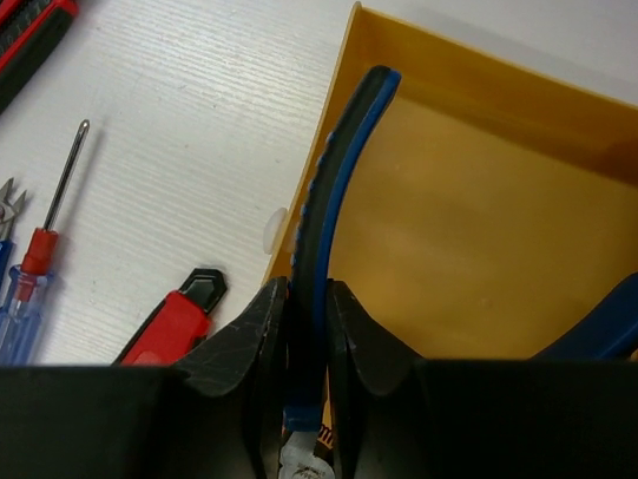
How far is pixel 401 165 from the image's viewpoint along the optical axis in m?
0.23

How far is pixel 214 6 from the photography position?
231 millimetres

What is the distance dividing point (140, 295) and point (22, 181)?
8.9 cm

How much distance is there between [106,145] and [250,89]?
0.08 m

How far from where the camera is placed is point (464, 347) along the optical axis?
22.7 centimetres

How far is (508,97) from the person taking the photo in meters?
0.19

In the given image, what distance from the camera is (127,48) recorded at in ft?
0.77

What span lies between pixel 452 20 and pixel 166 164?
0.523 feet

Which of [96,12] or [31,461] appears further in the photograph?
[96,12]

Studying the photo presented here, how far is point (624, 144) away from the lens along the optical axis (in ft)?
0.64

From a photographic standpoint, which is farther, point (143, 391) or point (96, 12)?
point (96, 12)

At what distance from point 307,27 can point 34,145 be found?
157mm

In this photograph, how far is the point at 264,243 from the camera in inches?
9.24

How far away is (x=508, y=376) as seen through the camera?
0.109 ft

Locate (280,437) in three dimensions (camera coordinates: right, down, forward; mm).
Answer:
(-9, 46, 108)

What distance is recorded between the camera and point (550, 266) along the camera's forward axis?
22.2 cm

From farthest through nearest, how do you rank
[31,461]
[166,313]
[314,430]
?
[166,313], [314,430], [31,461]

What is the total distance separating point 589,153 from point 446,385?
0.22 meters

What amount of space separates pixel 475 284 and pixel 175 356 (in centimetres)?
14.9

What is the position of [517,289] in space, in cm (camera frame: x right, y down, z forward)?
(9.4, 2.4, 22.4)

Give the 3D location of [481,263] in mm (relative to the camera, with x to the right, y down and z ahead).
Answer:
(78, 11, 225)

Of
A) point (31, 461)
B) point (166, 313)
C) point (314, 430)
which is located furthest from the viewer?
point (166, 313)

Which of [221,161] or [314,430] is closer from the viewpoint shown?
[314,430]
